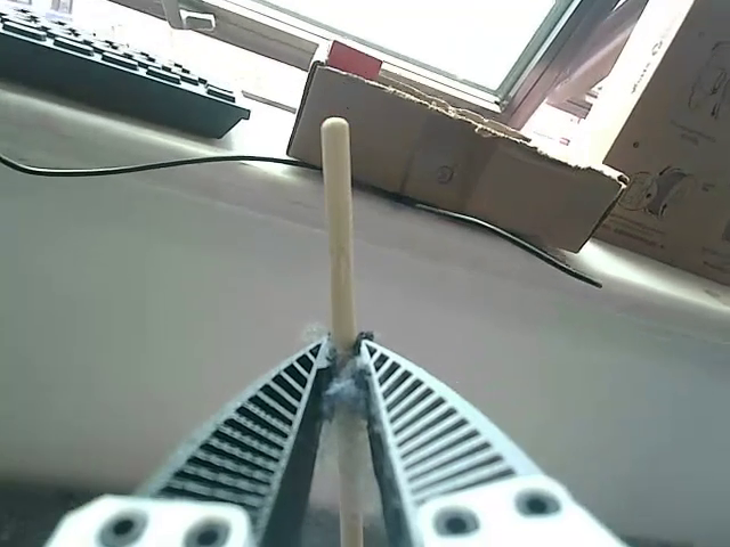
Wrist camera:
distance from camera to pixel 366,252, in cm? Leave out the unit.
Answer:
30.0
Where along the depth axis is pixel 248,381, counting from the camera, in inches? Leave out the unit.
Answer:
13.7
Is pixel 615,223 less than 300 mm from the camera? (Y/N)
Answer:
N
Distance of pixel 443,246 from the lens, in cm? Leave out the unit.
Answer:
29.3
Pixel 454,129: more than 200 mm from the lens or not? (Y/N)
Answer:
Y
